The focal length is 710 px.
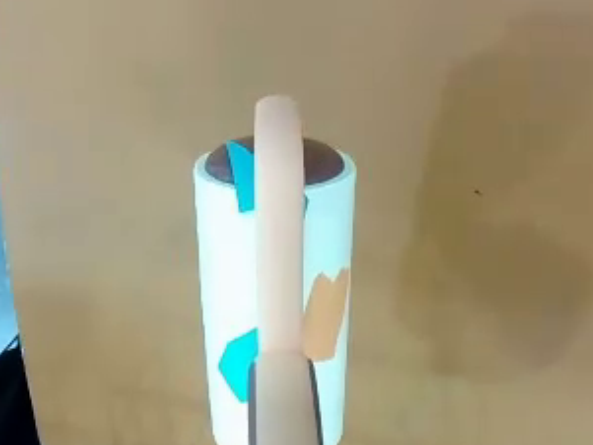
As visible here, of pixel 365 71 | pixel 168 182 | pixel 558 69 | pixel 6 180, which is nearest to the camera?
pixel 558 69

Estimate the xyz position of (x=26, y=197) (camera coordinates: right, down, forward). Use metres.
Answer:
(-0.161, -0.017, 0.404)

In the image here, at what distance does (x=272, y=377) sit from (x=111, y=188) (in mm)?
246

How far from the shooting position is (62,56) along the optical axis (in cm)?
36.3

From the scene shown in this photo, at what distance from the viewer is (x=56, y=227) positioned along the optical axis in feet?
1.306

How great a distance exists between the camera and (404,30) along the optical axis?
0.271m

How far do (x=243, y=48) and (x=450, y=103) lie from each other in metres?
0.096

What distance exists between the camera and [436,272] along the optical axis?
0.291 meters

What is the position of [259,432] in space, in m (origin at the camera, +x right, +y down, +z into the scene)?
(-0.007, 0.040, 0.133)

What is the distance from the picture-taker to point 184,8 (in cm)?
31.8

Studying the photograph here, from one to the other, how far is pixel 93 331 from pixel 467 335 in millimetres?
225

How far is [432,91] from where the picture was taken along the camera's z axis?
0.893ft

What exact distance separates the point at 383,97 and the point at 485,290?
0.089 metres

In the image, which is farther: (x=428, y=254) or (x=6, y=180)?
(x=6, y=180)

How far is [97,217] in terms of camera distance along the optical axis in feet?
1.246

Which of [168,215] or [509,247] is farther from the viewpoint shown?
[168,215]

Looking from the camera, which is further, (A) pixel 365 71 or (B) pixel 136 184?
(B) pixel 136 184

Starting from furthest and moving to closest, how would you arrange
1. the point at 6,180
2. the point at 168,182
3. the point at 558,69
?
1. the point at 6,180
2. the point at 168,182
3. the point at 558,69

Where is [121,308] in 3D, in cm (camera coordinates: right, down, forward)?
(-9.9, 4.7, 39.0)

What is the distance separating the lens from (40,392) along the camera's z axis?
457 mm

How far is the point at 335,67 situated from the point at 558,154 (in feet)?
0.316

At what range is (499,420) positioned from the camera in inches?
11.56

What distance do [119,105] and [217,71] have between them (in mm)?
64
